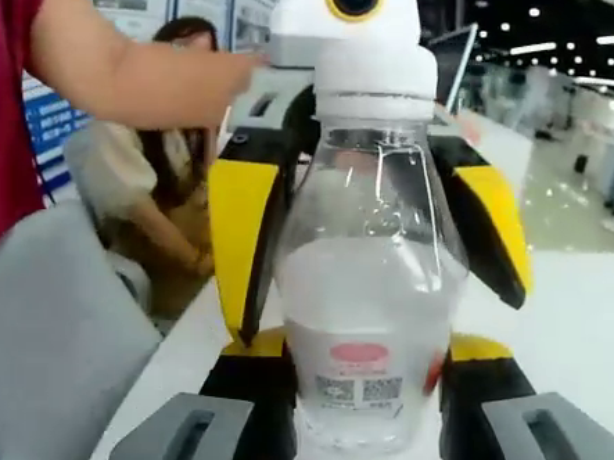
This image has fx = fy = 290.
(1) Give me the depth of the spot at (341, 388). [centimeters] Format: JSON
Solution: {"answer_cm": 7.5}
(2) Between the spot at (546, 60) and the spot at (338, 317), which is further from where the shot was taken? Format: JSON
Solution: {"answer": "spot at (546, 60)"}
(3) What's the depth of the spot at (499, 162) in this frame? [centimeters] Format: JSON
Solution: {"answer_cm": 149.6}
